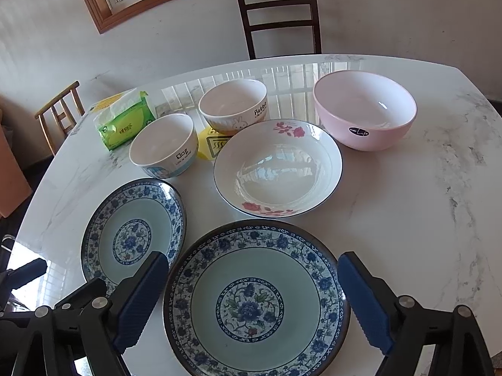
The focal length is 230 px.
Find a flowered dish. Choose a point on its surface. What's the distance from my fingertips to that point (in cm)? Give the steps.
Where the fingertips would meet: pixel (254, 254), depth ≈ 12.9 cm
Flowered dish: pixel (277, 168), depth ≈ 33.0 cm
Forward = object depth - fingertip depth = 33.0 - 12.9 = 20.1 cm
Right of the fingertips ≈ 3.6 cm
Down from the fingertips ≈ -6.9 cm
Straight-line distance = √(forward² + right² + down²) = √(20.1² + 3.6² + (-6.9)²) = 21.6 cm
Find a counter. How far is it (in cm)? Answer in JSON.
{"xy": [441, 205], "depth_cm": 24.0}
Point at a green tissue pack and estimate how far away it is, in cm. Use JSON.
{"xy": [123, 122], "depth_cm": 42.0}
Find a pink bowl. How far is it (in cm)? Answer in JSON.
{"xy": [364, 115], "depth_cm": 32.7}
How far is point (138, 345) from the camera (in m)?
0.215
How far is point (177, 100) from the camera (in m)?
0.513
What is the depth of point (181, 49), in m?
0.997
